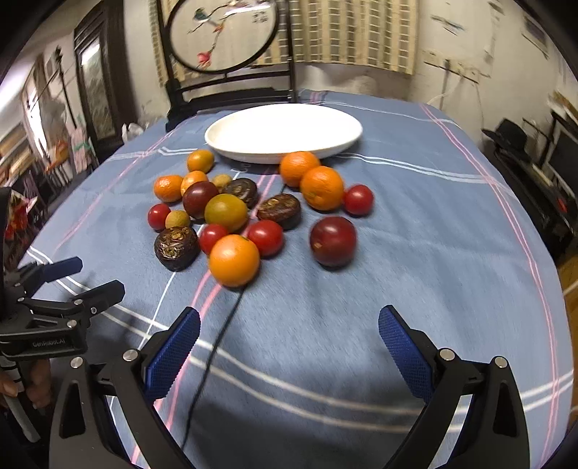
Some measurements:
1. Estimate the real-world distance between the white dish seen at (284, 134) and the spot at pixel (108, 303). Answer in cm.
My estimate is 35.6 cm.
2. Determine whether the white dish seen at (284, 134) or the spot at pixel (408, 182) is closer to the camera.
The spot at pixel (408, 182), it seems.
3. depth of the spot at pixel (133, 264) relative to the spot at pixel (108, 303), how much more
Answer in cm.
I'd say 7.0 cm.
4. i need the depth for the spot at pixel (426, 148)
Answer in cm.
32.0 cm, roughly.
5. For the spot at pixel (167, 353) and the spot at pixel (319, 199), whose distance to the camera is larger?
The spot at pixel (319, 199) is the more distant one.
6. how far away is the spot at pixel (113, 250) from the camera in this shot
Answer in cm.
Maybe 20.5 cm.
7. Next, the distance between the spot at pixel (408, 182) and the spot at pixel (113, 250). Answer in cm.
Straight line: 37.9 cm.
